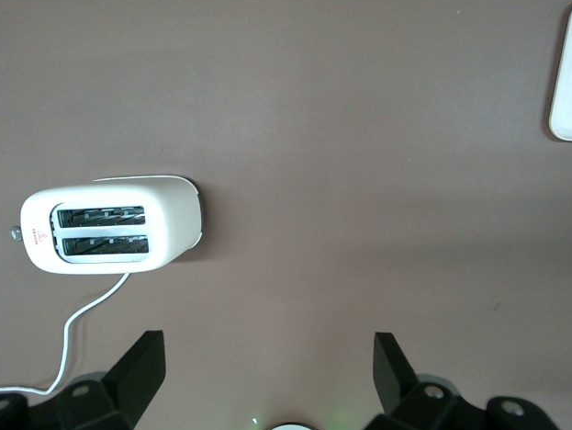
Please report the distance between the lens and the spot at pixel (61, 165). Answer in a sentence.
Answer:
The estimated depth of the spot at pixel (61, 165) from the camera is 66.1 centimeters.
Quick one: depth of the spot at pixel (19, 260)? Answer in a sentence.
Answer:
Relative to the camera, the spot at pixel (19, 260) sits at a depth of 69.8 centimeters.
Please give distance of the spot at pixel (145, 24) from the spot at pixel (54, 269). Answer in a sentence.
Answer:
The segment joining the spot at pixel (145, 24) and the spot at pixel (54, 269) has a length of 42.7 centimeters.
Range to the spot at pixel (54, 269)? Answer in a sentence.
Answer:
The camera is separated from the spot at pixel (54, 269) by 52.5 centimeters.
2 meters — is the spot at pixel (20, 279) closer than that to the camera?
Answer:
yes
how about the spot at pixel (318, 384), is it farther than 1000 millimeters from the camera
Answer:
no
